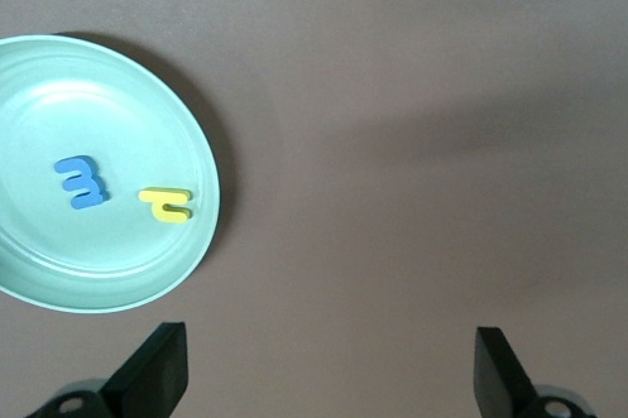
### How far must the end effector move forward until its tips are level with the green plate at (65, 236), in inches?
7.7 inches

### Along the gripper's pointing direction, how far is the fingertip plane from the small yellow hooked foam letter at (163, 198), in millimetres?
185 millimetres

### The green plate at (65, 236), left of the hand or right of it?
left

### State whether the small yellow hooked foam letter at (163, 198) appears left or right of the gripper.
left

